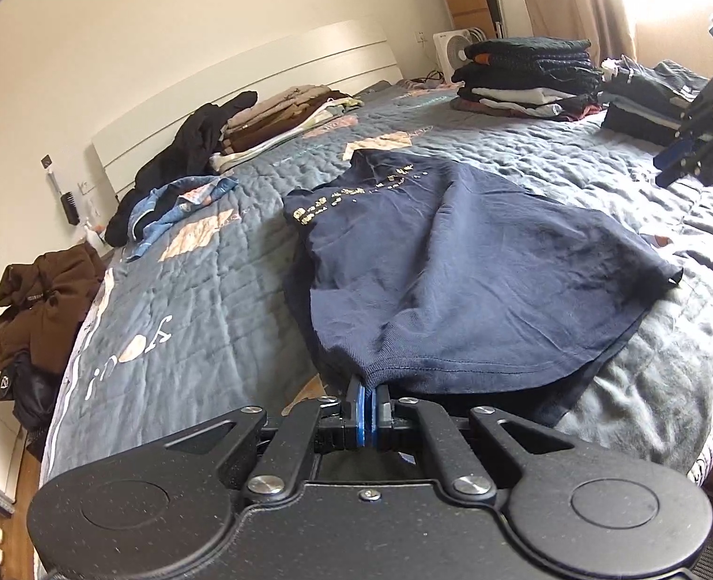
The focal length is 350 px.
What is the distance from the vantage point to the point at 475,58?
870 millimetres

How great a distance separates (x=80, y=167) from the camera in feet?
4.62

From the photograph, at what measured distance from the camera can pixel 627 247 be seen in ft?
0.91

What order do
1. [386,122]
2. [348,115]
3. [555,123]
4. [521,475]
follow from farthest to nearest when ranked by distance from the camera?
1. [348,115]
2. [386,122]
3. [555,123]
4. [521,475]

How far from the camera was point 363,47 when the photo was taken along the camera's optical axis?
5.539ft

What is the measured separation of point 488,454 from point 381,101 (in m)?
1.75

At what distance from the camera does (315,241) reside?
0.40 m

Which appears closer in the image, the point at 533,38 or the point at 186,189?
the point at 533,38

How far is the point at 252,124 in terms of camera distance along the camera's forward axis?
1.31m

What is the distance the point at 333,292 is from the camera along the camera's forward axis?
311 millimetres

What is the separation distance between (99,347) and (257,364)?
0.42 m

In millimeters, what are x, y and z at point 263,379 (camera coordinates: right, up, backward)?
(-99, -93, -355)

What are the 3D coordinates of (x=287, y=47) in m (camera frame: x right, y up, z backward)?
(-0.383, 1.301, -1.545)

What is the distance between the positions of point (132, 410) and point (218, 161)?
116.8 cm

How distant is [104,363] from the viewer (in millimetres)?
487

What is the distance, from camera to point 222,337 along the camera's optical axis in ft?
1.43

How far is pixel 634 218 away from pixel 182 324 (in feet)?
2.22

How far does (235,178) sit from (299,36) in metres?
1.14

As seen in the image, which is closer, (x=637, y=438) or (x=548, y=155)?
(x=637, y=438)

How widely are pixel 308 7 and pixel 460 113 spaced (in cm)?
131.9

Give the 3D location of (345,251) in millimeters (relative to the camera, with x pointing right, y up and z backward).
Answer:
(-11, 40, -365)

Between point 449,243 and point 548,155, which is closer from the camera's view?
point 449,243

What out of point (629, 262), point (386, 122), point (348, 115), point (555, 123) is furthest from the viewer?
point (348, 115)
